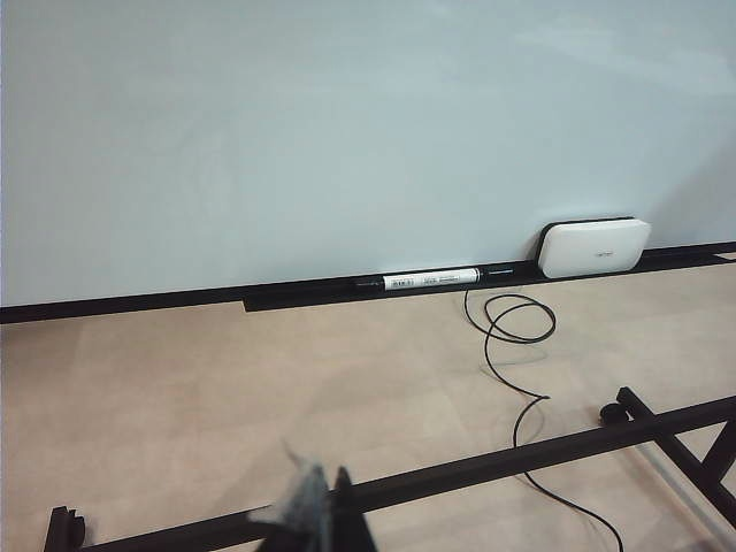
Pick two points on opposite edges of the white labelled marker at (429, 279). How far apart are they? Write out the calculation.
Actual size ≈ 10.6 cm
Edge pixels: (384, 283), (480, 275)
Size in pixels = √((480 − 384)² + (283 − 275)²) = 96 px
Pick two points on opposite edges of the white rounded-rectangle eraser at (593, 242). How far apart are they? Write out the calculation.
Actual size ≈ 6.2 cm
Edge pixels: (591, 220), (596, 274)
Size in pixels = √((596 − 591)² + (274 − 220)²) = 54 px
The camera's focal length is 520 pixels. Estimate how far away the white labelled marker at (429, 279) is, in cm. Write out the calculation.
Distance = focal length × actual size / size in pixels = 520 × 10.6 / 96 = 57.4 cm
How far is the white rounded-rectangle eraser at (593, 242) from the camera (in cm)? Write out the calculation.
Distance = focal length × actual size / size in pixels = 520 × 6.2 / 54 = 59.7 cm
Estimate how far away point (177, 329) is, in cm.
149.9
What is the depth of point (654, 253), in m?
0.64
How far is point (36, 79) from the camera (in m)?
0.36
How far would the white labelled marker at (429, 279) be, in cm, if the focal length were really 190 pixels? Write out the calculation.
Distance = focal length × actual size / size in pixels = 190 × 10.6 / 96 = 21.0 cm
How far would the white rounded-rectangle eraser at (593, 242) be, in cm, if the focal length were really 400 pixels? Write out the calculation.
Distance = focal length × actual size / size in pixels = 400 × 6.2 / 54 = 45.9 cm
